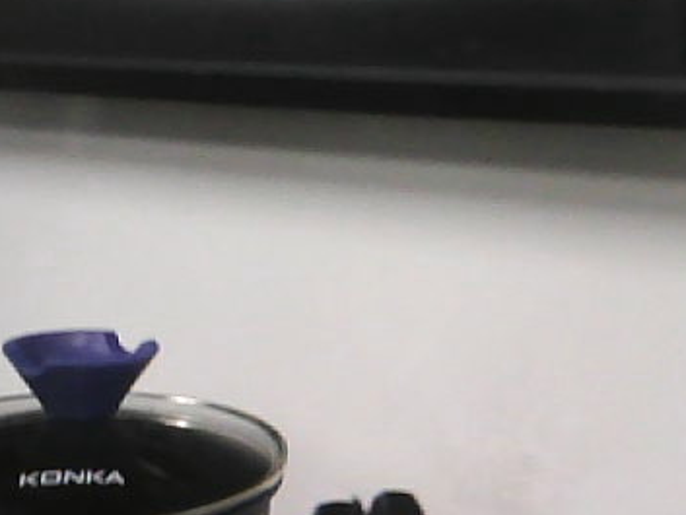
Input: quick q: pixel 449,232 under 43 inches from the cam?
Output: yes
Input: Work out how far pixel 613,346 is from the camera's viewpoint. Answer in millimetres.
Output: approx. 542 millimetres
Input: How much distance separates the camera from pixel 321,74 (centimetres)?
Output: approx. 53.2 centimetres
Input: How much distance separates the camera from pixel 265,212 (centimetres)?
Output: approx. 63.1 centimetres
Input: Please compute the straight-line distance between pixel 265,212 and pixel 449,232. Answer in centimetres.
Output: approx. 12.7 centimetres
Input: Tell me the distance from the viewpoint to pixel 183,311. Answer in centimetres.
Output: approx. 66.2 centimetres
